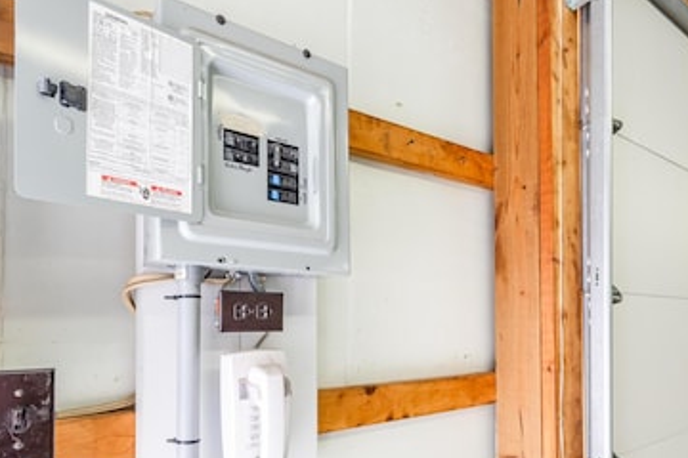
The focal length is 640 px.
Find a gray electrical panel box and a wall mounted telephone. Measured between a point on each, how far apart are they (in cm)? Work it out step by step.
Gray electrical panel box: pixel (180, 132), depth ≈ 87.1 cm
Wall mounted telephone: pixel (255, 420), depth ≈ 98.9 cm
Offset in the image plane ≈ 42.4 cm
Depth offset = 98.9 - 87.1 = 11.8 cm
Distance = √(offset in the image plane² + depth offset²) = √(42.4² + 11.8²) = 44.0 cm
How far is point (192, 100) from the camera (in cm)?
88.8
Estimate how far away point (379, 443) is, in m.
1.38
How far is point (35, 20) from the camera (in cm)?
76.0
